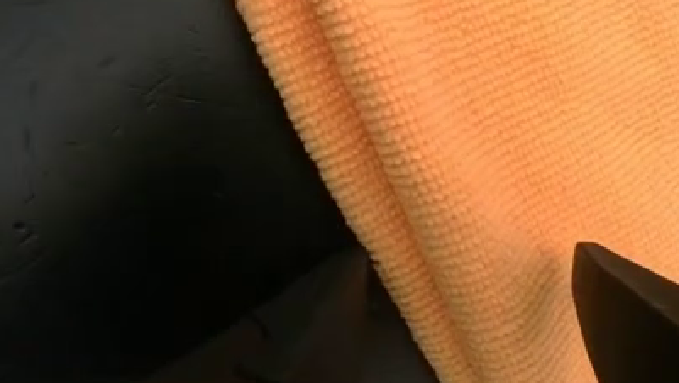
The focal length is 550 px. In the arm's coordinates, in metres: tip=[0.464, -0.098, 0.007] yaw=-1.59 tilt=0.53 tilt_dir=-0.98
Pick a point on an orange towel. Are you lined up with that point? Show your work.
Orange towel: at (615, 55)
Where the gripper would land: (473, 272)
Error right in the picture ≈ 0.037 m
Error up in the picture ≈ 0.046 m
Picture right, in the arm's axes = (cos(yaw), sin(yaw)) = (cos(-1.59), sin(-1.59)) = (-0.019, -1.000)
Picture up, in the arm's axes = (-sin(yaw), cos(yaw)) = (1.000, -0.019)
Move = error right × picture right + error up × picture up = 0.037 × (-0.019, -1.000) + 0.046 × (1.000, -0.019) = (0.045, -0.038) m
Goal = tip + move = (0.464, -0.098) + (0.045, -0.038) = (0.509, -0.136) m
Distance to move = √(0.045² + (-0.038)²) = 0.059 m
Lined up (within 0.02 m)? 0.059 ≥ 0.02, so no
